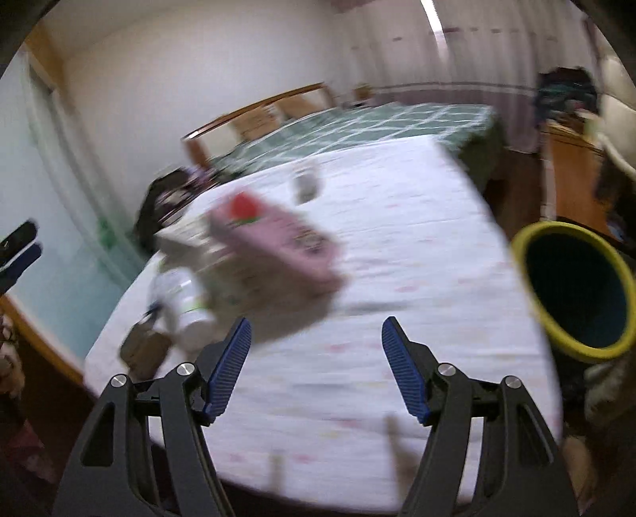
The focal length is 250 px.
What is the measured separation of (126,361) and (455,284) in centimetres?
34.2

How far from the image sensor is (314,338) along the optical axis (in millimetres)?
191

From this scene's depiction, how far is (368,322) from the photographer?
18.6 cm

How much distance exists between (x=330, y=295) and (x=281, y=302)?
4.9 centimetres

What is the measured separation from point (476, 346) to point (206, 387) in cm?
16.5

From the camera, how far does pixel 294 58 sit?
2.267 metres

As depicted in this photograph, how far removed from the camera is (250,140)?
6.989ft

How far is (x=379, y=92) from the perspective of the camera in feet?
8.883

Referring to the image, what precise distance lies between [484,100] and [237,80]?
8.962 ft

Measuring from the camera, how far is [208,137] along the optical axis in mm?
2027

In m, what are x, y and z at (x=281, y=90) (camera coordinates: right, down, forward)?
(-0.406, -2.003, 2.359)

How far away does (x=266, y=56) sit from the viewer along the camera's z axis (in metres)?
2.074

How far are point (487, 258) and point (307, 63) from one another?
11.074ft

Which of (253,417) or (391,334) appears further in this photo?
(253,417)

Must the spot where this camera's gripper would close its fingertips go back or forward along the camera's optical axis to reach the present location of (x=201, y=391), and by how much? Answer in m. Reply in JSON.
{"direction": "back", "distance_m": 0.063}

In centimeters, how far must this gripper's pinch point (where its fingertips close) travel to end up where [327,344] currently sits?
6.2

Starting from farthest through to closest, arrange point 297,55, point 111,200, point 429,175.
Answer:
point 297,55, point 111,200, point 429,175

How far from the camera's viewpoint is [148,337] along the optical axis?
0.221m

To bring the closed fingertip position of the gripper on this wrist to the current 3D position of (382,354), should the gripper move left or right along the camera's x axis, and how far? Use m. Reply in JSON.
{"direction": "right", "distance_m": 0.047}

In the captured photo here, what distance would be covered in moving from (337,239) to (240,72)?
9.172ft

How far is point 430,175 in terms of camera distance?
334 mm

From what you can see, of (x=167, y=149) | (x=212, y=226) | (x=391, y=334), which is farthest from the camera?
(x=167, y=149)

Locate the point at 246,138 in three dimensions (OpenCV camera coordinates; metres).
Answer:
(-0.688, -1.214, 2.157)

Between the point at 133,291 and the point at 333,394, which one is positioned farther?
the point at 133,291

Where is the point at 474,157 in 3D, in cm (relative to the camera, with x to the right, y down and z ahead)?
(82.1, -53.1, 98.7)

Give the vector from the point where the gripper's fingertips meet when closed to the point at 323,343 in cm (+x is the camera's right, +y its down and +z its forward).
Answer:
(0.5, 2.9, 5.5)

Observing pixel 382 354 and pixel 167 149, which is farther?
pixel 167 149
